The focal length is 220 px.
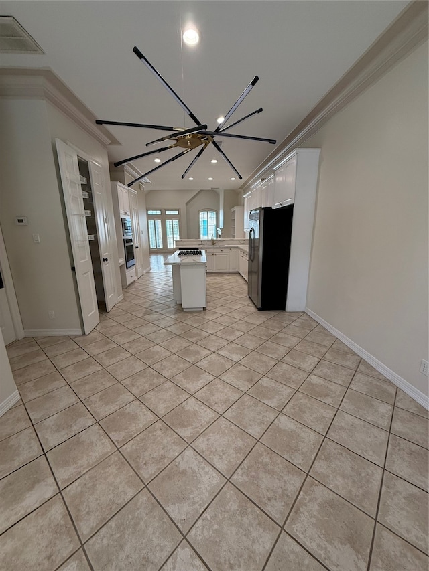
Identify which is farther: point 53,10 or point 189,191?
point 189,191

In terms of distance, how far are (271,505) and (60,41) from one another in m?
3.68

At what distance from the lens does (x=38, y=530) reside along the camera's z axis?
1063mm

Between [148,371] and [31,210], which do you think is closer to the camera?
[148,371]

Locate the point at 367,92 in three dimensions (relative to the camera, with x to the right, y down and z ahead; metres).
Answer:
(1.56, -1.97, 2.24)

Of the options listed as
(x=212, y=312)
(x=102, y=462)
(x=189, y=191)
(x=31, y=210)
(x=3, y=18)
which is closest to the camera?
(x=102, y=462)

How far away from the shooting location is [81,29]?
1756mm

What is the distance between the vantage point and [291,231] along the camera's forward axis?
3480 mm

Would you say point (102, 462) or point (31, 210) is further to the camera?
point (31, 210)

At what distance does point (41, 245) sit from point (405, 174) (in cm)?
391

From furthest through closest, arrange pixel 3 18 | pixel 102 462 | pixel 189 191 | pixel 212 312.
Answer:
pixel 189 191 > pixel 212 312 > pixel 3 18 > pixel 102 462

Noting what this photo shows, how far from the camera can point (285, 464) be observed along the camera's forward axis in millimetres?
1354

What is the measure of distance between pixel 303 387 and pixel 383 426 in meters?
0.59

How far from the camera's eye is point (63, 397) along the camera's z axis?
6.34 feet

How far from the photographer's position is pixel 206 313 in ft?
12.4

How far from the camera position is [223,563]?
95cm

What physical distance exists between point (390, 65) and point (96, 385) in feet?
13.0

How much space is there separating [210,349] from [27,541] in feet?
6.14

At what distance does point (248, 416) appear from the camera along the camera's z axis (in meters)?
1.70

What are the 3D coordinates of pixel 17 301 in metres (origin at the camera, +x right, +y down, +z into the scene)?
(-2.56, 0.21, 2.85)

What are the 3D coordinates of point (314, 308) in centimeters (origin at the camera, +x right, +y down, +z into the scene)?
(157, 37, 348)

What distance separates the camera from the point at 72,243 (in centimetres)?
276

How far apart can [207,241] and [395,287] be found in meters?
5.49
